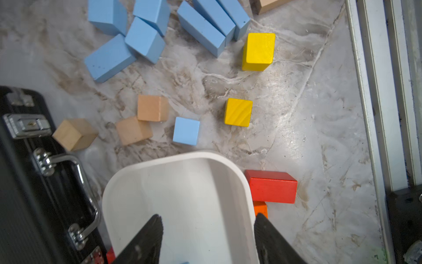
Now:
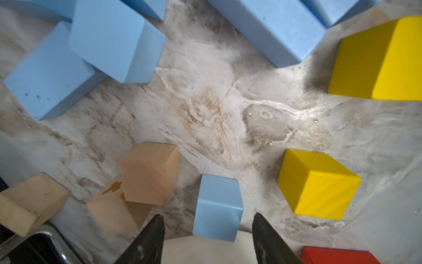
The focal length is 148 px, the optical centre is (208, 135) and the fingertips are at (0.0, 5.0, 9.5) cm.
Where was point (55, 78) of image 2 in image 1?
[110, 58]
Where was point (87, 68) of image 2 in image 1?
[127, 53]
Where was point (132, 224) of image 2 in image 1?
[140, 136]
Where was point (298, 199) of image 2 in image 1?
[225, 114]
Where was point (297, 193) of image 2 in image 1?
[226, 113]
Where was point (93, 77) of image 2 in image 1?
[129, 58]
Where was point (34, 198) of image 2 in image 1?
[80, 127]
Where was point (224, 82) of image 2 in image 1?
[192, 64]
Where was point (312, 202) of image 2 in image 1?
[232, 116]
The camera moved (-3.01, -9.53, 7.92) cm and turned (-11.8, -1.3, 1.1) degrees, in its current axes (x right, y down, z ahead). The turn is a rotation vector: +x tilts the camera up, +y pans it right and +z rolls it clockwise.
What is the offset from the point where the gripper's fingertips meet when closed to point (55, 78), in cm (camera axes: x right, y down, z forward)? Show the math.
In image 1: (110, 58)
Lens distortion: small, but non-square pixels can throw off triangulation
Estimated depth ~ 9.2 cm
Right of the camera ~ -9.5 cm
Down from the camera ~ -3.4 cm
From the fingertips = (right, down, depth) - fingertips = (-9.5, -3.4, 9.2) - (0.0, 5.0, 9.5) = (-9.5, -8.4, -0.3) cm
Is that point where the fingertips would close? no
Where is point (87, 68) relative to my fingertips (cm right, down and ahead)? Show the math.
In image 1: (127, 53)
Lens distortion: small, but non-square pixels can throw off triangulation
Estimated depth ~ 8.9 cm
Right of the camera ~ -7.2 cm
Down from the camera ~ -3.8 cm
From the fingertips = (right, down, depth) - fingertips = (-7.2, -3.8, 8.9) - (0.0, 5.0, 9.5) = (-7.2, -8.8, -0.6) cm
Is that point where the fingertips would close? no
